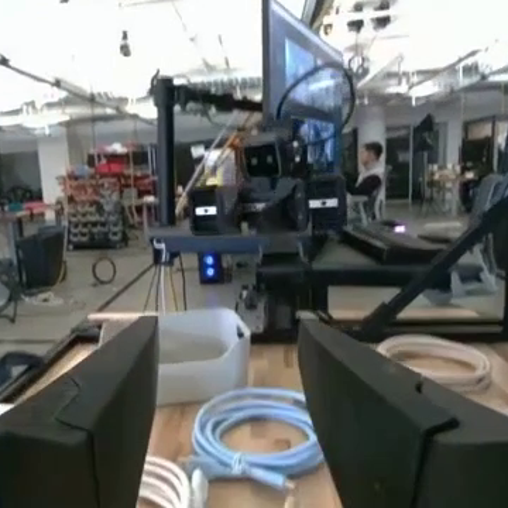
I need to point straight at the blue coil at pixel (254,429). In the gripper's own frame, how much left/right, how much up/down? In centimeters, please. right: 6.3, then down: 29.6
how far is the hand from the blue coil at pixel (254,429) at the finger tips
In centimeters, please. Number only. 43.8
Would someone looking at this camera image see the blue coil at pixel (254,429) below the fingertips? yes
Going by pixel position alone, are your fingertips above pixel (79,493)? yes
